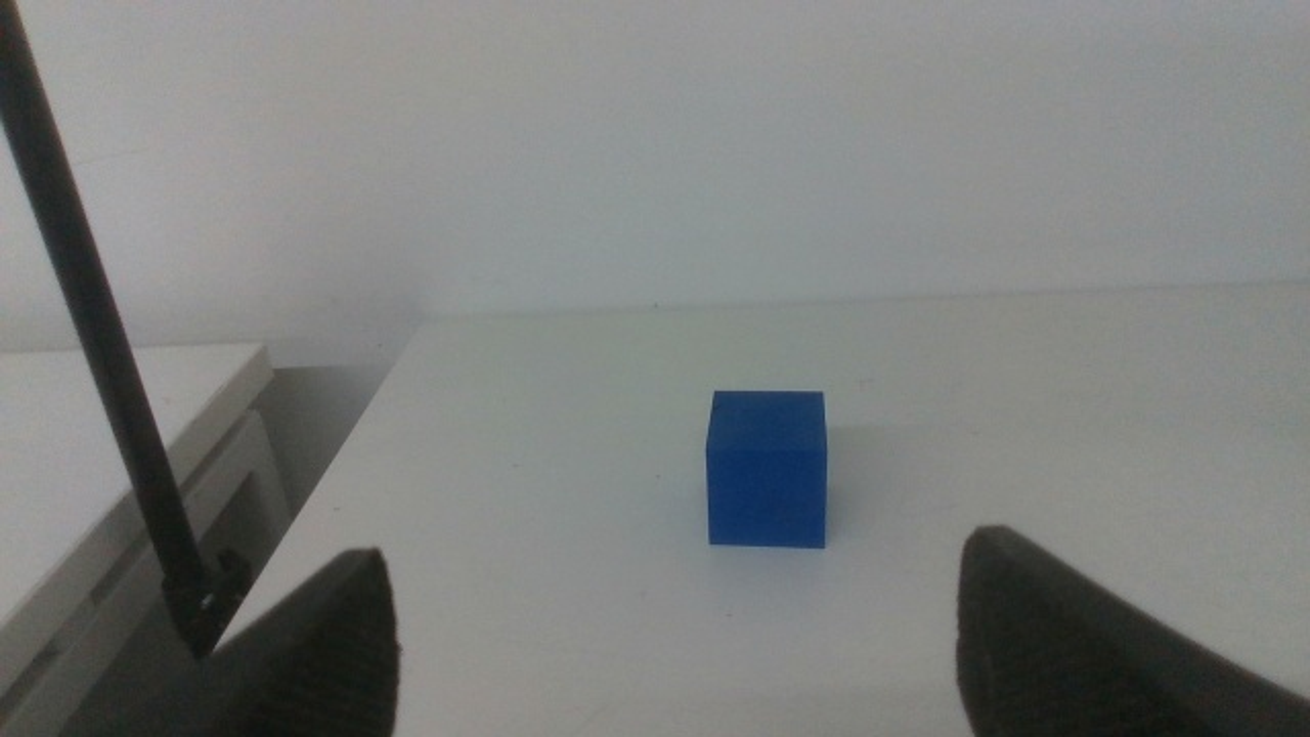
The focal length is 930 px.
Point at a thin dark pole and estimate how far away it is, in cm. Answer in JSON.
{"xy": [113, 351], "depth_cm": 41.6}
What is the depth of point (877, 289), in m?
0.643
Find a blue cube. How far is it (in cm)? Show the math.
Location: (768, 469)
Edges: (766, 392), (766, 545)
Size in the image = 545 − 392 = 153 px
Actual size ≈ 6.9 cm
Distance from the camera = focal length × actual size / size in the image = 930 × 6.9 / 153 = 41.9 cm
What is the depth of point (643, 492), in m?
0.457
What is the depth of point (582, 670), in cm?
35.4
